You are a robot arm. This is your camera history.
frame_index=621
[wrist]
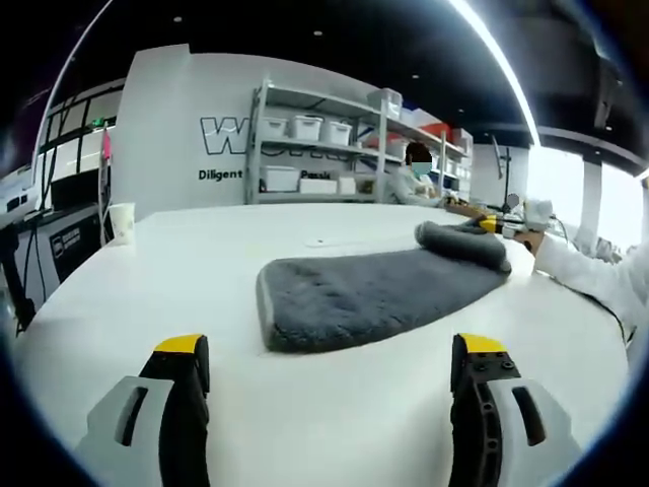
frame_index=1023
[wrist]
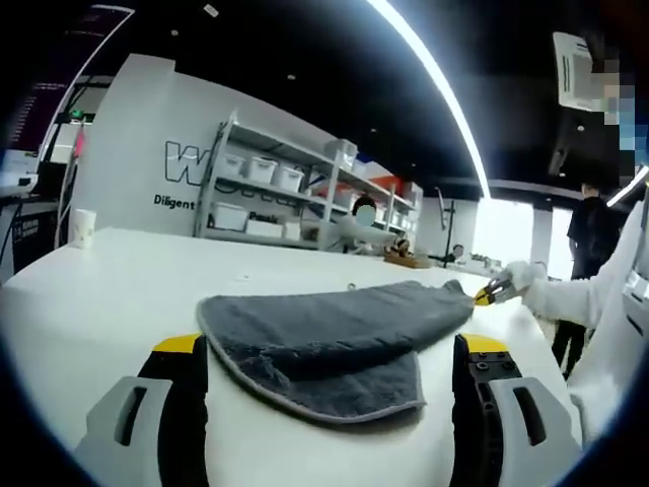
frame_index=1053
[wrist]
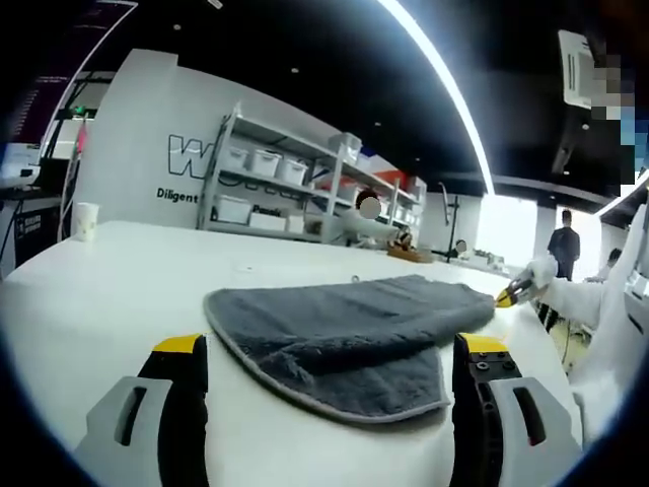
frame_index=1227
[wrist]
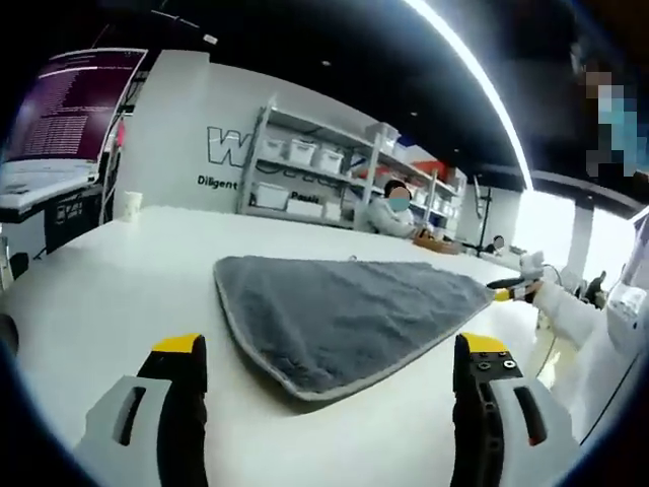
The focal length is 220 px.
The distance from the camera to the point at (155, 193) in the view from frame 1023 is 1800 millimeters.
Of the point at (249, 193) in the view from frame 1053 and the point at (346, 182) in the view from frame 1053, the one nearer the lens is the point at (249, 193) in the view from frame 1053.
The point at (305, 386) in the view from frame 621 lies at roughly 110 millimeters from the camera.
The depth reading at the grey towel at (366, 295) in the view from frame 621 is 211 millimeters.
